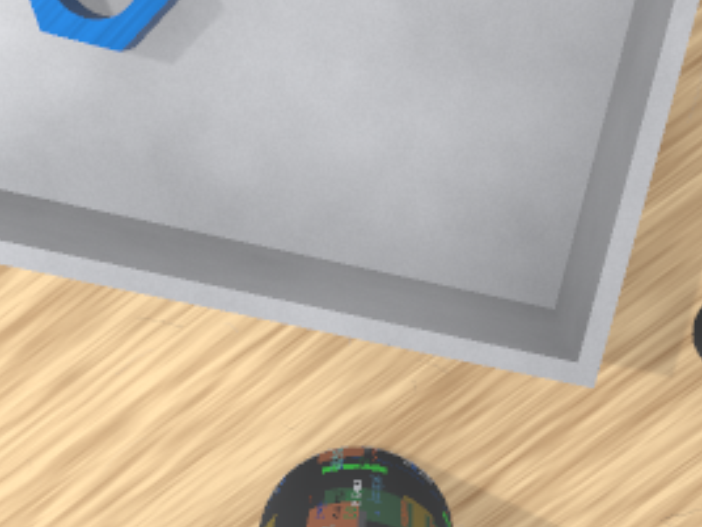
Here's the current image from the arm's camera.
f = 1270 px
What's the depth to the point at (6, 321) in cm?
34.2cm.
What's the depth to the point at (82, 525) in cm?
35.5cm.
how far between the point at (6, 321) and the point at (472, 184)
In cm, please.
12.7cm.
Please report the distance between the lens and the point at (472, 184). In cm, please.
32.6cm.
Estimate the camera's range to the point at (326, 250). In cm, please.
33.1cm.
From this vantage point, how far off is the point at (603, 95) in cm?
31.9cm.
